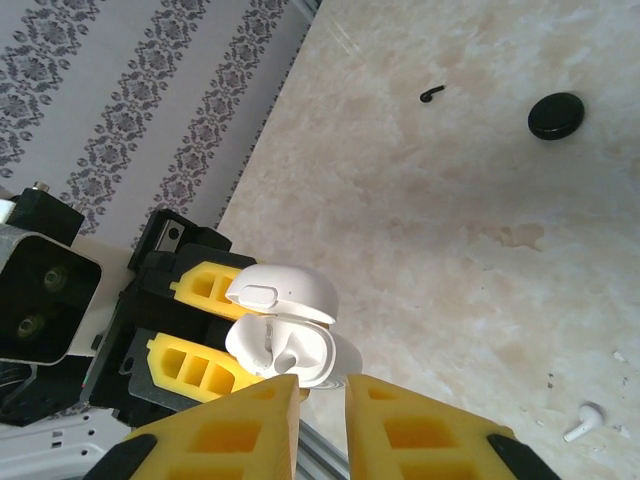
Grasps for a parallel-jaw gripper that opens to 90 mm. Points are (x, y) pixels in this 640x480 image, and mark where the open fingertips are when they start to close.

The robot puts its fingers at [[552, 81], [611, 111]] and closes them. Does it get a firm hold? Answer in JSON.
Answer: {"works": false, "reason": "slips"}

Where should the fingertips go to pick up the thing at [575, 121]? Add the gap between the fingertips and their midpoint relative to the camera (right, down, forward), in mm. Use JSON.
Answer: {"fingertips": [[519, 134], [597, 104]], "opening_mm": 71, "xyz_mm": [240, -126, 396]}

